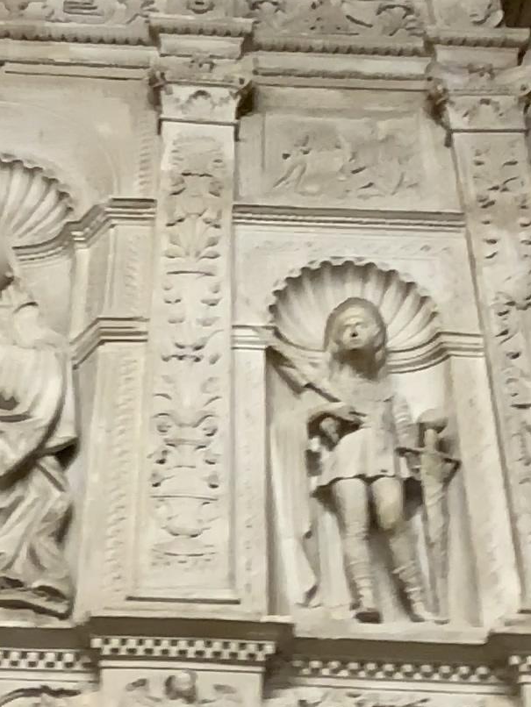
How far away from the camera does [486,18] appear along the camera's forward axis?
121 inches

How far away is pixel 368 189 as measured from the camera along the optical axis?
2685 millimetres

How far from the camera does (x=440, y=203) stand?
2.66m

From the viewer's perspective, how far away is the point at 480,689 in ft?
6.37

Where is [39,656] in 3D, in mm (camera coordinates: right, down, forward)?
(-312, 419, 1922)

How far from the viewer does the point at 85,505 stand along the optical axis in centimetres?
213

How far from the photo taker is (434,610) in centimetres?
213

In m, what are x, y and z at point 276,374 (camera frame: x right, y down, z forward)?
(0.02, 0.04, 2.38)

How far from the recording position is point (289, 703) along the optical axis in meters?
1.91

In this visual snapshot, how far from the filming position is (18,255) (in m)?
2.55

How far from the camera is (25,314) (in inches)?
95.8
